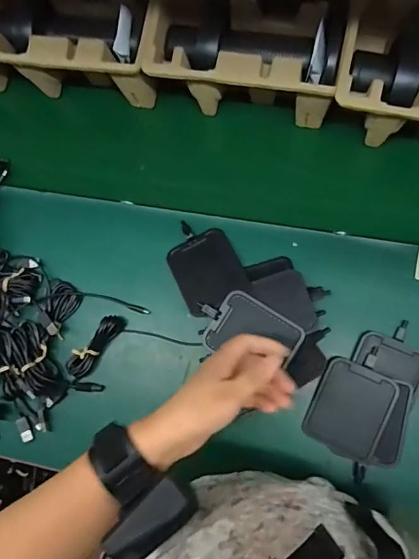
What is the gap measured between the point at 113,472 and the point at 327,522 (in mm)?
168

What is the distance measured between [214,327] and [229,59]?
304mm

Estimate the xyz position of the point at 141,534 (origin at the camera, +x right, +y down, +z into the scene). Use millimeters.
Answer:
(-48, 177, 303)

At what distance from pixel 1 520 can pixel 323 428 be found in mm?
334

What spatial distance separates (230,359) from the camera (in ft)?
1.261

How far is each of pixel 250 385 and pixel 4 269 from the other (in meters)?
0.393

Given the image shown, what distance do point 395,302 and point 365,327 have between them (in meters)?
0.048

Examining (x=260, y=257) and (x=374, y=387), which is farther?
(x=260, y=257)

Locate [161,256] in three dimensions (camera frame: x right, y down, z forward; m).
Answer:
(-0.062, -0.029, 0.557)

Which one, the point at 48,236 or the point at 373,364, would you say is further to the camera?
the point at 48,236

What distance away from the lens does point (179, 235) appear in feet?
1.831

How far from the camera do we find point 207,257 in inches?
21.41

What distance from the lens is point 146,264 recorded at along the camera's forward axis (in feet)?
1.850

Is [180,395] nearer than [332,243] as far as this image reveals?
Yes

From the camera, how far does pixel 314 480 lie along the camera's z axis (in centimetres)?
40.7

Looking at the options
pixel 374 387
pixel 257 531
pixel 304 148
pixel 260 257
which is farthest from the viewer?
pixel 304 148

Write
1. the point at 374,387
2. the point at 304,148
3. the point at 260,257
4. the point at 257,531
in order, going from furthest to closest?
the point at 304,148 → the point at 260,257 → the point at 374,387 → the point at 257,531

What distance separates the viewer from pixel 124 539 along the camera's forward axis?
30.4cm

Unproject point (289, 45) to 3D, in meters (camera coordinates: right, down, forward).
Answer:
(0.098, -0.288, 0.537)

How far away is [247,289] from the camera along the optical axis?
0.515m

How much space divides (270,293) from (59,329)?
0.272 meters

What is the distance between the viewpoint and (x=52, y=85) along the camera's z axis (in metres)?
0.604

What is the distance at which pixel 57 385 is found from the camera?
539 millimetres
